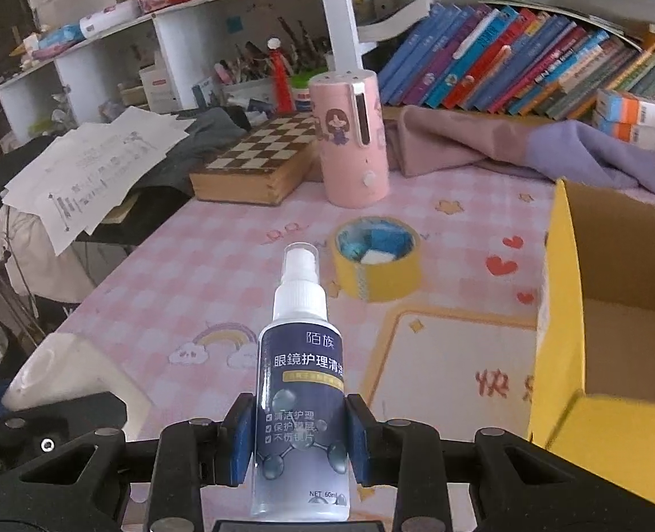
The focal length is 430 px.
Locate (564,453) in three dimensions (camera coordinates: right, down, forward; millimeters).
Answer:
(131, 97, 189)

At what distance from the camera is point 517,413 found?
0.28 metres

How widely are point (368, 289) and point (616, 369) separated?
242mm

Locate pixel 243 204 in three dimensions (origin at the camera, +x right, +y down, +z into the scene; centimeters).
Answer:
(-12.0, -8.9, 60.2)

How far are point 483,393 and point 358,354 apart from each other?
0.11 m

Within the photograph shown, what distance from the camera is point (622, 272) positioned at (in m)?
0.33

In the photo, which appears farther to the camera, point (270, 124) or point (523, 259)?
point (270, 124)

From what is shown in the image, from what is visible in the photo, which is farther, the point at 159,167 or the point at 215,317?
the point at 159,167

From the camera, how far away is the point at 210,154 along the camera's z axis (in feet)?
2.18

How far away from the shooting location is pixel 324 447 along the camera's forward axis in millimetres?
115

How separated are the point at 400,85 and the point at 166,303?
0.55m

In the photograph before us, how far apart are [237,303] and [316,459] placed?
0.33 metres

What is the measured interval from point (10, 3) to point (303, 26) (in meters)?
1.27

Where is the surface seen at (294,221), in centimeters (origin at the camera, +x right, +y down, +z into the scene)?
(-4.2, -5.8, 54.3)

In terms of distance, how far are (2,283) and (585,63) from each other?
144.6cm

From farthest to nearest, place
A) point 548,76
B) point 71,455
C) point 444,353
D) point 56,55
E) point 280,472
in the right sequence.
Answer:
1. point 56,55
2. point 548,76
3. point 444,353
4. point 280,472
5. point 71,455

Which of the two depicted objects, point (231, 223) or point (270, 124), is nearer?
point (231, 223)

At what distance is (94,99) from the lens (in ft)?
3.45

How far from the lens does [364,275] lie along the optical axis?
38.6 centimetres

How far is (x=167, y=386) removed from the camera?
13.80 inches

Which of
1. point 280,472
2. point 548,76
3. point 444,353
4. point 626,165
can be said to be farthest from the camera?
point 548,76

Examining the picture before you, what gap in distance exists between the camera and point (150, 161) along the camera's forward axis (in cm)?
64.3

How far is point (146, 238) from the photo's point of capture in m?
0.61
